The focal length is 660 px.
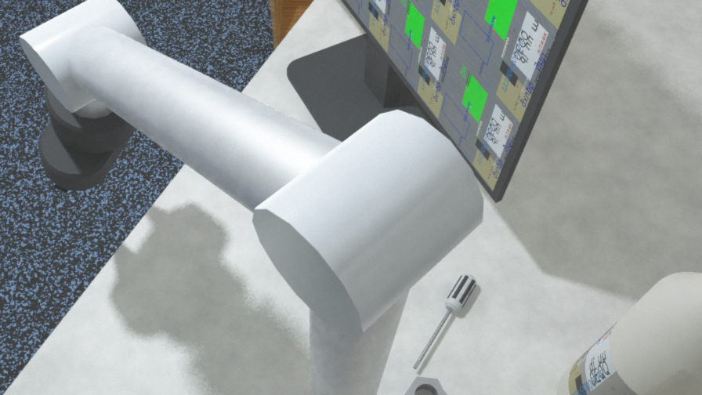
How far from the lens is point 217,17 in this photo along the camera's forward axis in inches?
73.18

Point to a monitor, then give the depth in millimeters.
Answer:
(448,70), 673 millimeters

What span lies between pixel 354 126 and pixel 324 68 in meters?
0.111

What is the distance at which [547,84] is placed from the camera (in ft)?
1.769

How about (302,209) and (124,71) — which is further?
(124,71)

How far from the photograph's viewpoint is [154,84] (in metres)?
0.360

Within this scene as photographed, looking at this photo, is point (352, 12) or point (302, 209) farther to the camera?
point (352, 12)

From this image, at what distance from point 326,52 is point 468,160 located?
333mm

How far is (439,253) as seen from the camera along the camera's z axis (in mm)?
250

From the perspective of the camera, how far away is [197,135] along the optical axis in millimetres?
318

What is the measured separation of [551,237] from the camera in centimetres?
81.0

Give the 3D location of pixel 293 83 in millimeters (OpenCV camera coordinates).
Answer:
(-81, -160, 917)

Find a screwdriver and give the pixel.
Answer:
(452, 306)

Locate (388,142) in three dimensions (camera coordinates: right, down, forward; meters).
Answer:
(0.014, -0.021, 0.246)

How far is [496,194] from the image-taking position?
0.689 meters

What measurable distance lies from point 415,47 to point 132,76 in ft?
1.323

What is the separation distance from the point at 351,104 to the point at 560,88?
11.96 inches

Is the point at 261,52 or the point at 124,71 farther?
the point at 261,52

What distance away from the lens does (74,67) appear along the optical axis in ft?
1.448
